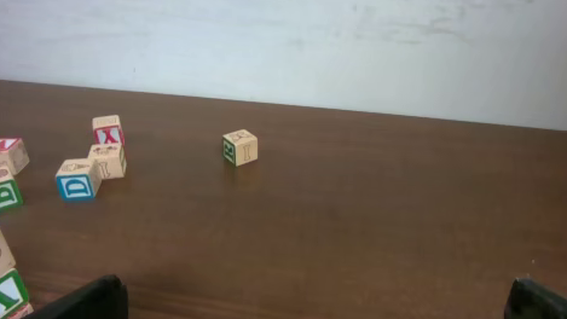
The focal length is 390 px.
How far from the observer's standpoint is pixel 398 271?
32.6 centimetres

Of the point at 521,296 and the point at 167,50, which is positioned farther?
the point at 167,50

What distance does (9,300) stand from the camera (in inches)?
10.03

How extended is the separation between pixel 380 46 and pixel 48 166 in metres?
0.46

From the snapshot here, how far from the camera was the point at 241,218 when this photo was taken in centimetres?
38.6

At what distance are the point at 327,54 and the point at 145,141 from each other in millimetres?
286

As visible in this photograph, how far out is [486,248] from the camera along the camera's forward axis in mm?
352

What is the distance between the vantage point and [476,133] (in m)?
0.56

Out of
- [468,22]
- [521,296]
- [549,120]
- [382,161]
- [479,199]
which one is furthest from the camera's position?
[549,120]

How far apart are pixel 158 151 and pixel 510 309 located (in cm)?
46.0

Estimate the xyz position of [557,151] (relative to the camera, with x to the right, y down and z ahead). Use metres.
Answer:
(0.386, -0.011, 0.519)

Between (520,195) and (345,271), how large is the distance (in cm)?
24.7

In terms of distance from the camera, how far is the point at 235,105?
62.4cm

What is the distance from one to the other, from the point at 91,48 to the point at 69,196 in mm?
341

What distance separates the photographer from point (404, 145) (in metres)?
0.52

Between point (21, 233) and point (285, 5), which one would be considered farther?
point (285, 5)

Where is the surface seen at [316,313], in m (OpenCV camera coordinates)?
(0.025, 0.114, 0.291)

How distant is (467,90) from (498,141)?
0.09m

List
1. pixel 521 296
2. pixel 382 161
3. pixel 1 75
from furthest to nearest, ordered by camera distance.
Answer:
pixel 1 75, pixel 382 161, pixel 521 296

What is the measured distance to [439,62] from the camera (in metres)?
0.56

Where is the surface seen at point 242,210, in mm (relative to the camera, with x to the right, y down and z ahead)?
(-40, 51, 397)

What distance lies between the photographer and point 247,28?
590 millimetres

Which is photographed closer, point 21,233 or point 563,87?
point 21,233
